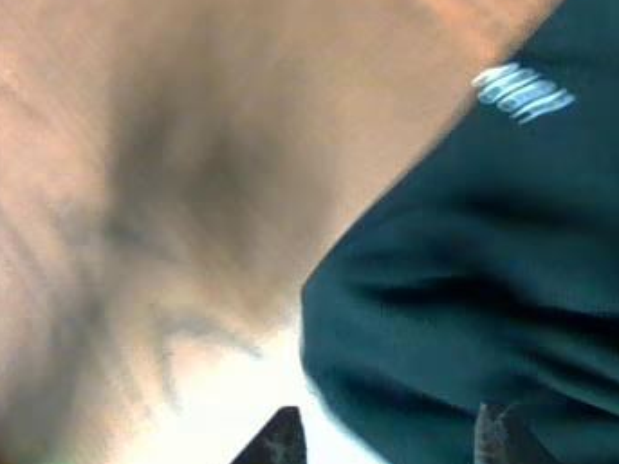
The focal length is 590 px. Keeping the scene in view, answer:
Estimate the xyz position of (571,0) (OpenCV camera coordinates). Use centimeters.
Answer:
(11.6, -10.3, 24.7)

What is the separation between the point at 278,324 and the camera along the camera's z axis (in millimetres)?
305

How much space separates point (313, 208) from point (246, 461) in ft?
0.755

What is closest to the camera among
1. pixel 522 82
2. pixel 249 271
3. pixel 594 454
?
pixel 594 454

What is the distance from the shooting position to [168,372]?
13.22 inches

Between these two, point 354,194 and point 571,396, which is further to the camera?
point 354,194

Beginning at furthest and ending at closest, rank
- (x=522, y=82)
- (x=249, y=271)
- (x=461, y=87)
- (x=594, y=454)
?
(x=249, y=271), (x=461, y=87), (x=522, y=82), (x=594, y=454)

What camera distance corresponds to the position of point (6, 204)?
1.352ft

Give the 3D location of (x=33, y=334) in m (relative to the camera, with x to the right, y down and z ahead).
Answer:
(-0.169, 0.064, 0.388)

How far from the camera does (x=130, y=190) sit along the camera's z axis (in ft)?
1.189

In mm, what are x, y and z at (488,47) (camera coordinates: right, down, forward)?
(84, -87, 267)

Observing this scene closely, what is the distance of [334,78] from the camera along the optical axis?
0.305 meters

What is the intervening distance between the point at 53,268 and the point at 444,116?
26.0 centimetres

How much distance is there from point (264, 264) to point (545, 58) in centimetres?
17.0

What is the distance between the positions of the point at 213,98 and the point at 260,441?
282mm

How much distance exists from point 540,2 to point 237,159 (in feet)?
0.569

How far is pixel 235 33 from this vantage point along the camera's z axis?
33.8cm

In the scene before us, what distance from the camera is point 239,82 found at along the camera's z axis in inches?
13.13

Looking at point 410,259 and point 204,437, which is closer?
point 410,259

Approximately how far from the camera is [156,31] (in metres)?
0.367

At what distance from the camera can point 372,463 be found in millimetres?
272

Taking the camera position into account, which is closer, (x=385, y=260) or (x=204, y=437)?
(x=385, y=260)

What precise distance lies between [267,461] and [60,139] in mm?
363
